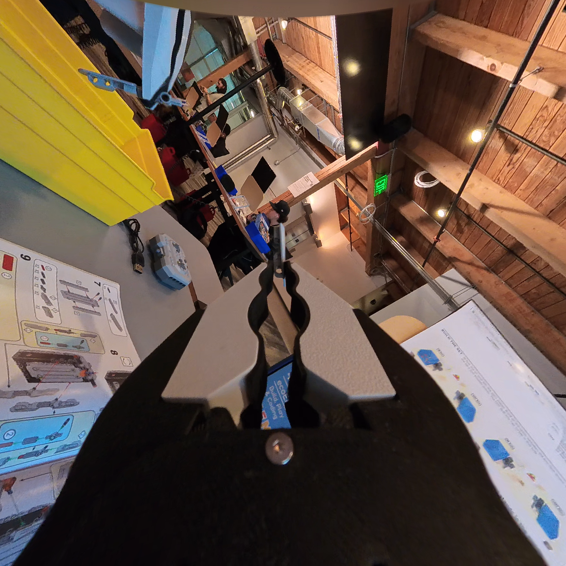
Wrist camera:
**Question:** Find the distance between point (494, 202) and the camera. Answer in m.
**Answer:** 2.698

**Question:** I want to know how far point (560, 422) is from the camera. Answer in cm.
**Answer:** 36.0

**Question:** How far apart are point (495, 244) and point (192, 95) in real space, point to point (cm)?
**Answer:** 496.6

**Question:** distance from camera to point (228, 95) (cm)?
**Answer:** 260.2

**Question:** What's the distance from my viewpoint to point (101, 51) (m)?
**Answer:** 3.156

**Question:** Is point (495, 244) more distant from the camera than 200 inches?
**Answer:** Nope

